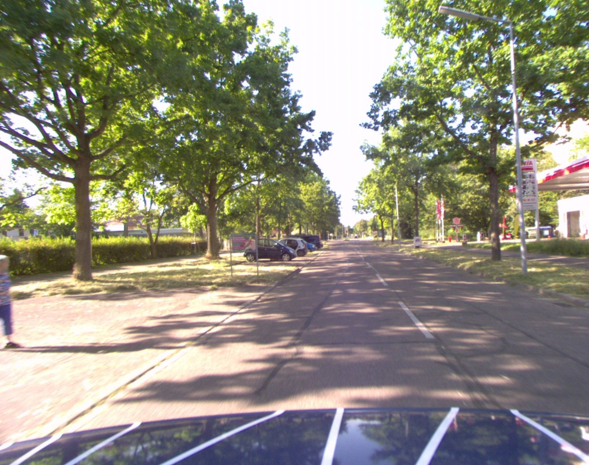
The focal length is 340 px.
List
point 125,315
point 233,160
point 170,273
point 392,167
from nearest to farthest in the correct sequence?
point 125,315
point 170,273
point 233,160
point 392,167

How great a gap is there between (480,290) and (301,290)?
553 cm

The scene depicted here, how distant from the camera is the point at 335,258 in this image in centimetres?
2559

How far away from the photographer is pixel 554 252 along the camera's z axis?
55.8 feet

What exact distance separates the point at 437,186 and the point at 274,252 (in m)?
13.4

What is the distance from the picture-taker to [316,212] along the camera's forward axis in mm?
52459

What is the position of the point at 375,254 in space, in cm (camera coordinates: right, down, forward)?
(645, 175, 2561)

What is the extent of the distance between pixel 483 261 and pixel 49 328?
598 inches

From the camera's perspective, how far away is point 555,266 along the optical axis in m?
11.8

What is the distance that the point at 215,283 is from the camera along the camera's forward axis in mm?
12340

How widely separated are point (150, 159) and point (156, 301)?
25.7 feet

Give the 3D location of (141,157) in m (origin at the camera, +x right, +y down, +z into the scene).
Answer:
(-6.23, -3.12, 15.35)

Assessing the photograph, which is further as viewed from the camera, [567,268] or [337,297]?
[567,268]

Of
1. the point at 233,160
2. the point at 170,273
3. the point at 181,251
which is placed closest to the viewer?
the point at 170,273

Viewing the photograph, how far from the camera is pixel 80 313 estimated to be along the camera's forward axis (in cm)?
926

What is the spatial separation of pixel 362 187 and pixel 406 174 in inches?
1394

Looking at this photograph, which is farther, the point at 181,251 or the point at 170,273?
the point at 181,251

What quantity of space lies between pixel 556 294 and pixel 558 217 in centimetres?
4028

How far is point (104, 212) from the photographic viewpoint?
2435cm

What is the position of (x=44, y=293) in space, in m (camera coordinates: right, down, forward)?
(-7.85, 1.97, 12.09)

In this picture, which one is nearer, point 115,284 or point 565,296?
point 565,296

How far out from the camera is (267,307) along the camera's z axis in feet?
29.3

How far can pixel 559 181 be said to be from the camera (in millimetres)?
23433
